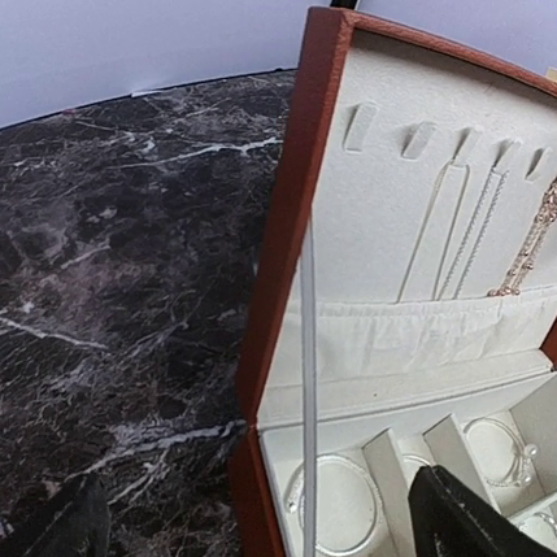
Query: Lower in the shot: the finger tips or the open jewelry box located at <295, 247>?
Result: The finger tips.
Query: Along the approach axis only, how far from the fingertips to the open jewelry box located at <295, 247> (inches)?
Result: 2.9 inches.
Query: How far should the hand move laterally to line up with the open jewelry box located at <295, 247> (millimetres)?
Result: 12 millimetres to the right.
